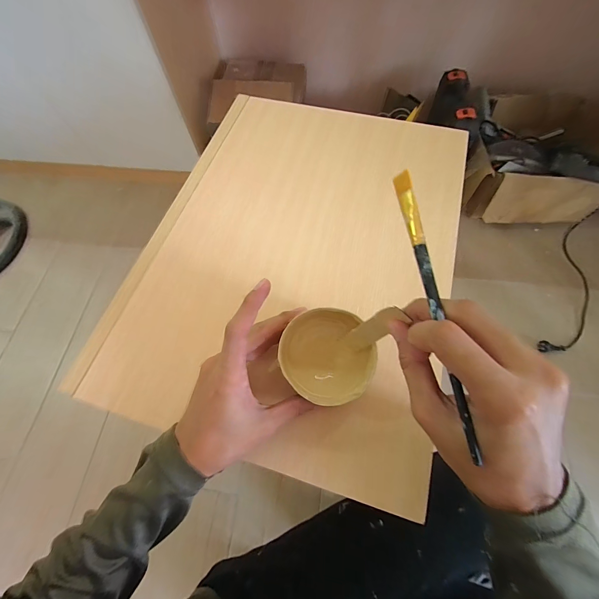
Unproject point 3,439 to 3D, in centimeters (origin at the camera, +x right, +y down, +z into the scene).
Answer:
(-82.9, 39.1, 80.8)

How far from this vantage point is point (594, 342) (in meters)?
0.851

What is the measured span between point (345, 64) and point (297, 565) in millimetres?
1437

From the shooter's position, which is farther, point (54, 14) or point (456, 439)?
point (54, 14)

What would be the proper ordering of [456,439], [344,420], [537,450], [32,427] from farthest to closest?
[32,427] → [344,420] → [456,439] → [537,450]

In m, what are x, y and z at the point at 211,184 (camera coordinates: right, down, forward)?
(-0.124, -0.162, 0.407)

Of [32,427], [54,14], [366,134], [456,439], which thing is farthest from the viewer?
[54,14]

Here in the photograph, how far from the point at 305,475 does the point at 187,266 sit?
10.31 inches

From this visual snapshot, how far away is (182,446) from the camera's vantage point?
23.0 centimetres

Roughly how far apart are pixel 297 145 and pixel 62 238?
1109 mm

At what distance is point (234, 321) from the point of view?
217 mm

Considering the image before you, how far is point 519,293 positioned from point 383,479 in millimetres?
901

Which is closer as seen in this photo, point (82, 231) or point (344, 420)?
point (344, 420)

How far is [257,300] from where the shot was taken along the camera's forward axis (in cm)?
22.0

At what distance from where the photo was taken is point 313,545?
35.1cm

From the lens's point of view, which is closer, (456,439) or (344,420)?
(456,439)

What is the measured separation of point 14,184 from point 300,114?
130.0 centimetres

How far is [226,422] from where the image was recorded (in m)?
0.224

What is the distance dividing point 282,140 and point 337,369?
1.155 feet

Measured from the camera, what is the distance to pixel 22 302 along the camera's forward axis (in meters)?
0.966

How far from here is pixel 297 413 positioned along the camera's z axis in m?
0.260

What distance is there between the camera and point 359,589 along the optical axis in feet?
1.062

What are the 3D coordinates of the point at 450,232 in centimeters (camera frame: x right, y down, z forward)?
(18.5, -8.2, 35.4)
